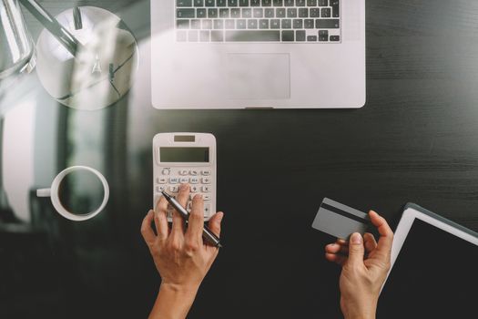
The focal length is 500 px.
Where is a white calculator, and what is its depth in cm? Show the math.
Location: (186, 167)
Edge pixels: (170, 133), (208, 220)
Size in pixels = √((208 - 170)² + (220 - 133)²) = 95 px
True size ≈ 15.9 cm
Distance = focal length · true size / size in pixels = 500 · 15.9 / 95 = 83.7 cm
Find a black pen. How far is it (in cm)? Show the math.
Location: (186, 217)
Edge pixels: (161, 190), (220, 247)
Size in pixels = √((220 - 161)² + (247 - 190)²) = 82 px
True size ≈ 13.5 cm
Distance = focal length · true size / size in pixels = 500 · 13.5 / 82 = 82.3 cm
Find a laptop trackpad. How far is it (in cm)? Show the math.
Location: (259, 76)
Edge pixels: (228, 75), (289, 77)
Size in pixels = √((289 - 228)² + (77 - 75)²) = 61 px
True size ≈ 10.3 cm
Distance = focal length · true size / size in pixels = 500 · 10.3 / 61 = 84.4 cm
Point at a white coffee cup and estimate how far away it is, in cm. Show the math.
Location: (56, 197)
Edge pixels: (36, 194), (108, 193)
Size in pixels = √((108 - 36)² + (194 - 193)²) = 72 px
True size ≈ 11.7 cm
Distance = focal length · true size / size in pixels = 500 · 11.7 / 72 = 81.2 cm
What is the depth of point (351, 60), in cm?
83.4
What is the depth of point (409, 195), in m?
0.865
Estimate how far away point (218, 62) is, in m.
0.825
